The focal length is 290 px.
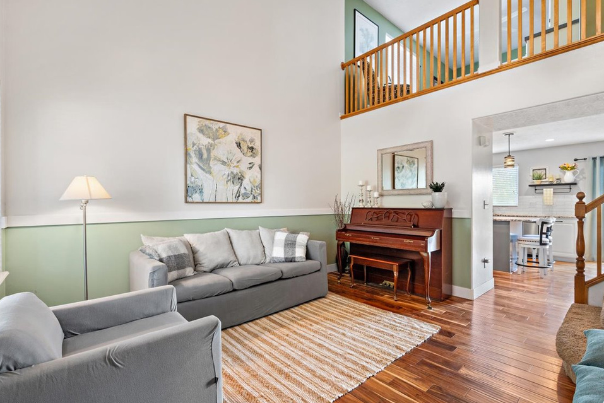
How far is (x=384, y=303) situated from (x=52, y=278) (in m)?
3.27

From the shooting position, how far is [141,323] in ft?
5.59

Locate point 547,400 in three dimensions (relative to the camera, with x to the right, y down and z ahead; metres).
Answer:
(1.44, 1.16, 1.62)

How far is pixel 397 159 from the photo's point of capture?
4.15 m

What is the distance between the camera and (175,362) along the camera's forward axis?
120 centimetres

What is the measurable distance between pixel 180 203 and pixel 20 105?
59.6 inches

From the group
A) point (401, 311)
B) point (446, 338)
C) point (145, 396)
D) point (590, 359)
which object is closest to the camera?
point (145, 396)

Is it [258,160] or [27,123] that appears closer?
[27,123]

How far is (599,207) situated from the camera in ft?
8.53

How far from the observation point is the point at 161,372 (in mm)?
1165

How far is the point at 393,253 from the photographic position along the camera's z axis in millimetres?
3914

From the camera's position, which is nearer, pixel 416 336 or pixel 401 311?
pixel 416 336

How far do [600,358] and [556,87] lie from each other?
266cm

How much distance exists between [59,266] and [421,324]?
11.0 feet

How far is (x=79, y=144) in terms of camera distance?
106 inches

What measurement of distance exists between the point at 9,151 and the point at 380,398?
337cm

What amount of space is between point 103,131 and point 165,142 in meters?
0.55

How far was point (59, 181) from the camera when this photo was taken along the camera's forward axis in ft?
8.56

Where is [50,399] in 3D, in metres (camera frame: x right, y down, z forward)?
(-0.81, 0.64, 0.93)

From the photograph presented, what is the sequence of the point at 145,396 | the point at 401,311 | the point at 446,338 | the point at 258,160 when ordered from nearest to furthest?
the point at 145,396
the point at 446,338
the point at 401,311
the point at 258,160

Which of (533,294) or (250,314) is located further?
(533,294)

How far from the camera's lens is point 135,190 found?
2970mm

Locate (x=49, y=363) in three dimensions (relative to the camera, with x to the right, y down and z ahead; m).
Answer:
(-0.86, 0.55, 0.98)
